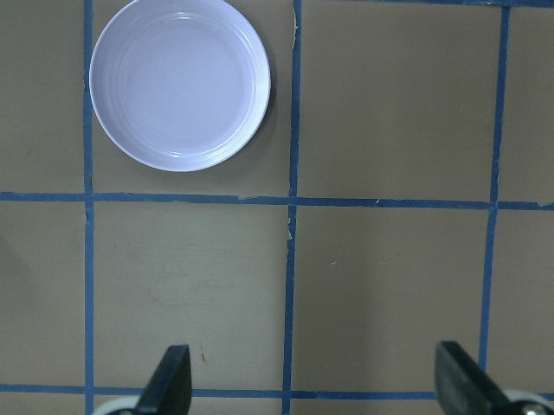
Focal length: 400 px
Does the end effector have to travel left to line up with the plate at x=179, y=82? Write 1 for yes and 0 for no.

1

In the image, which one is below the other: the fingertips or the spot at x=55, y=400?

the spot at x=55, y=400

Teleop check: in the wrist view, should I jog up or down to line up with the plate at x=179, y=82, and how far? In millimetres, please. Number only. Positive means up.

169

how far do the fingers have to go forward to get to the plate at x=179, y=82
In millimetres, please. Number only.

328

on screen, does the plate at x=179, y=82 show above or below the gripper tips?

above

